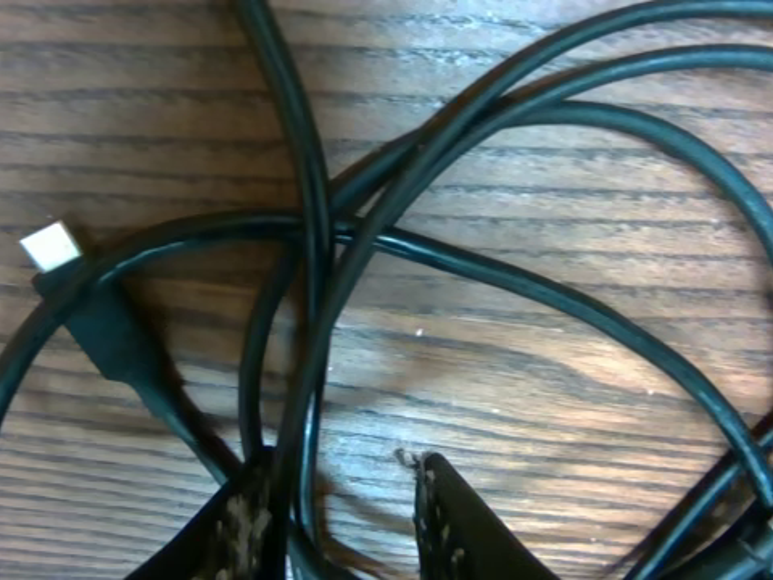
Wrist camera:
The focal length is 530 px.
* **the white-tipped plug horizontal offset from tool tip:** Left: 5 cm.
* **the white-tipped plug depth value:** 9 cm.
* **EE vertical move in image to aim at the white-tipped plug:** Up.
